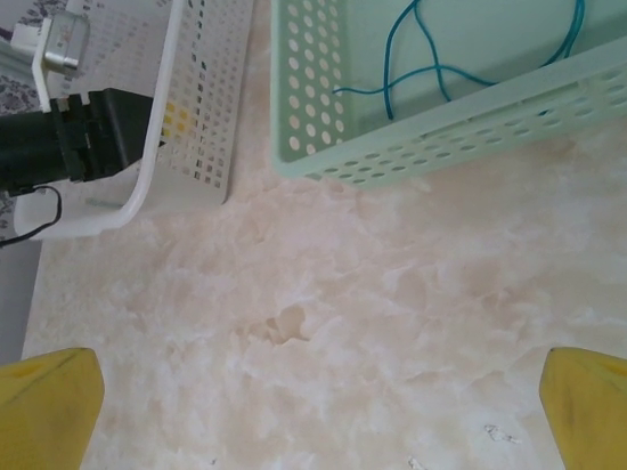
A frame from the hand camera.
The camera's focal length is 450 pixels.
1. aim check on the pale mint basket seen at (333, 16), tolerance 29 mm
(Y/N)
N.
2. Determine if the end effector, advanced 200 mm along its pointing direction, would still be short of the pale mint basket. (Y/N)
Y.
